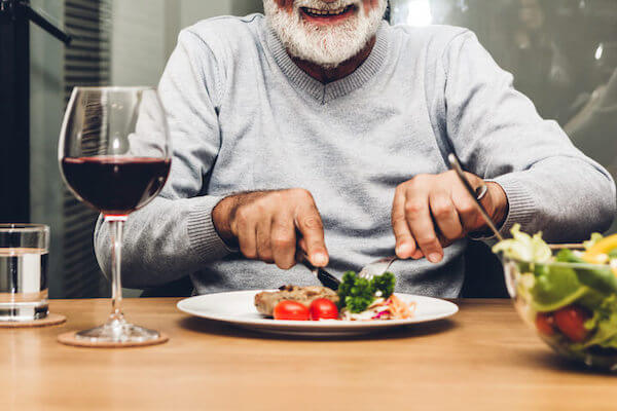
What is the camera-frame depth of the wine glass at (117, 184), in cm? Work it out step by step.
Opposite edges: (114, 87), (114, 347)
Real size across the line of sight ≈ 28.3 cm
Apparent size = 347 − 87 = 260 px
Focal length ≈ 770 px
Depth = focal length × real size ÷ apparent size = 770 × 28.3 ÷ 260 = 83.8 cm
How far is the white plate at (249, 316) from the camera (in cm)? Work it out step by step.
Opposite edges: (176, 307), (458, 311)
Real size across the line of sight ≈ 33.8 cm
Apparent size = √((458 − 176)² + (311 − 307)²) = 282 px
Depth = focal length × real size ÷ apparent size = 770 × 33.8 ÷ 282 = 92.3 cm
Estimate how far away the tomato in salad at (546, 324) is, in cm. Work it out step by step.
Opposite edges: (544, 313), (544, 335)
Real size across the line of sight ≈ 2.0 cm
Apparent size = 335 − 313 = 22 px
Depth = focal length × real size ÷ apparent size = 770 × 2.0 ÷ 22 = 70.0 cm
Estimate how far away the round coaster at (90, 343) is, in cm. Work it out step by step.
Opposite edges: (57, 338), (167, 341)
Real size across the line of sight ≈ 11.6 cm
Apparent size = √((167 − 57)² + (341 − 338)²) = 110 px
Depth = focal length × real size ÷ apparent size = 770 × 11.6 ÷ 110 = 81.2 cm
